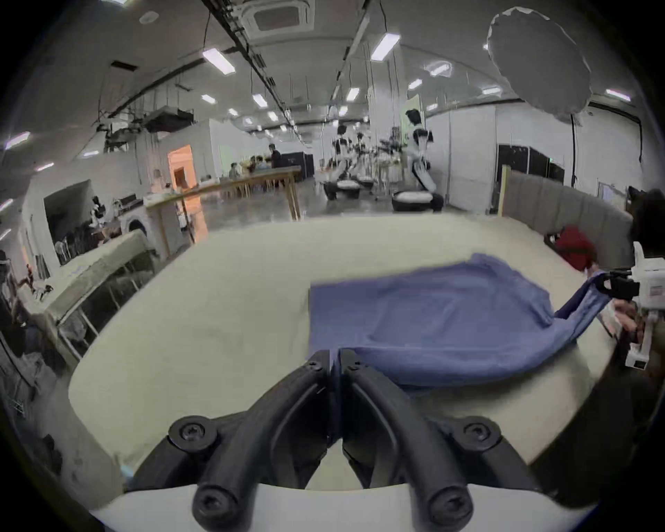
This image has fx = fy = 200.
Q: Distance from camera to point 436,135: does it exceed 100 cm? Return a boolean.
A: True
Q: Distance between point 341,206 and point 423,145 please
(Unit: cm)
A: 169.4 cm
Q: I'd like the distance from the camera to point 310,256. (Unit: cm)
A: 64.7 cm
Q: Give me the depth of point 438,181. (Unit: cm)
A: 315.4 cm
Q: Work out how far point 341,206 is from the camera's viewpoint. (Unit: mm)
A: 3272 mm
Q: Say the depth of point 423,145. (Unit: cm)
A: 196.6 cm
